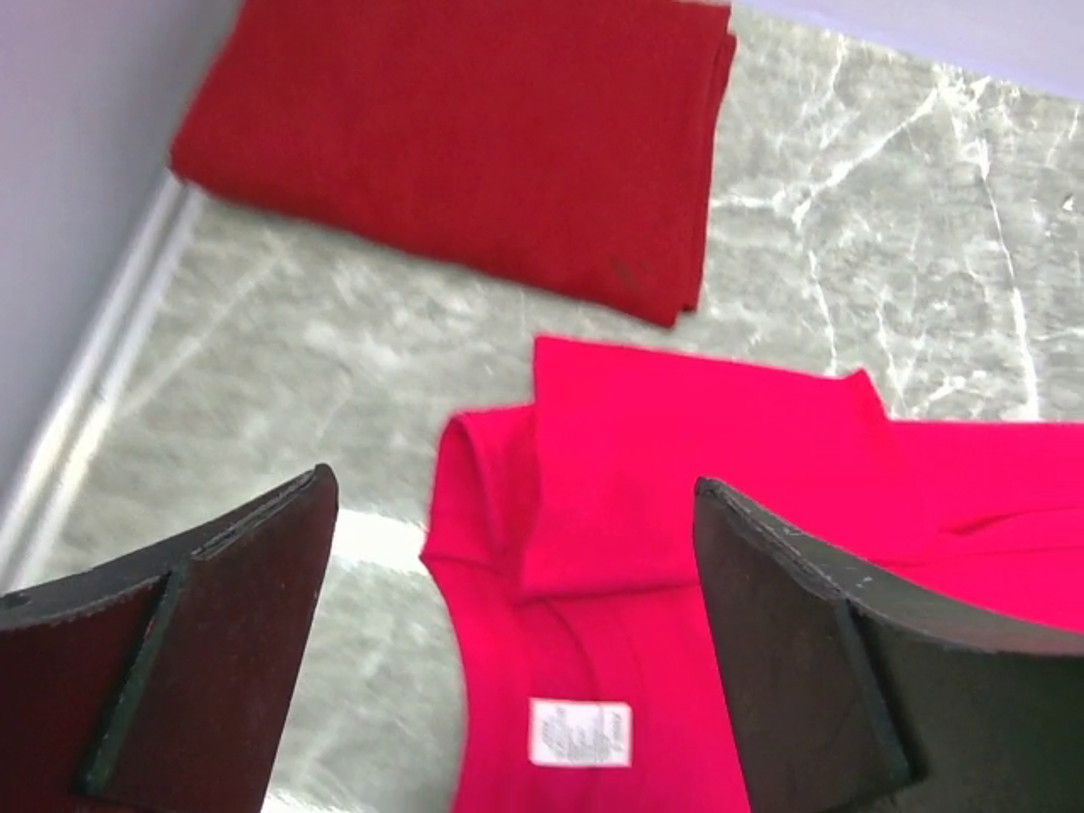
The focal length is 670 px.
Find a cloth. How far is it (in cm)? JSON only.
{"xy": [514, 139], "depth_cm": 34.7}
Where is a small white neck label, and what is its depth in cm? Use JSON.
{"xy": [573, 732], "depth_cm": 28.3}
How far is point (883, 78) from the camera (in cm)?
43.7
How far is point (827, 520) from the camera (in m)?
0.314
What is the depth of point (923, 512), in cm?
31.6
